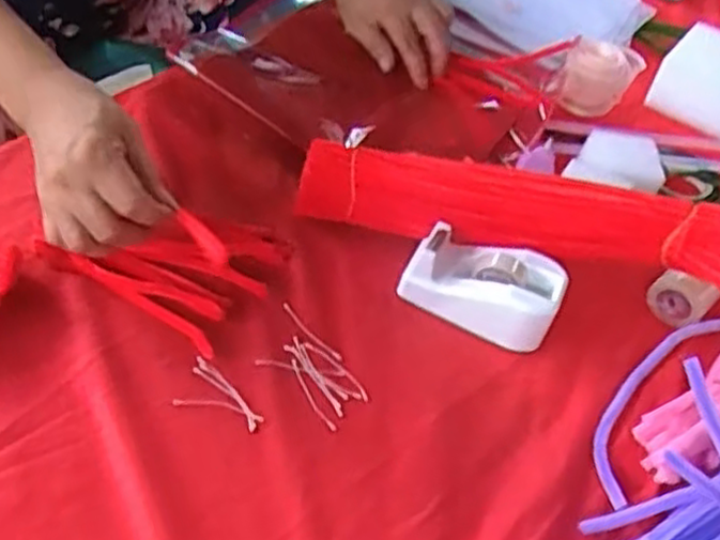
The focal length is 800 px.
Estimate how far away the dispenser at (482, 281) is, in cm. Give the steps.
Edge pixels: (413, 253), (555, 317)
Physical span ≈ 10.3 cm
Span in the image = sqrt((555 - 413)^2 + (317 - 253)^2) = 156 px
Distance from the camera = focal length * physical span / span in the image = 800 * 10.3 / 156 = 52.8 cm
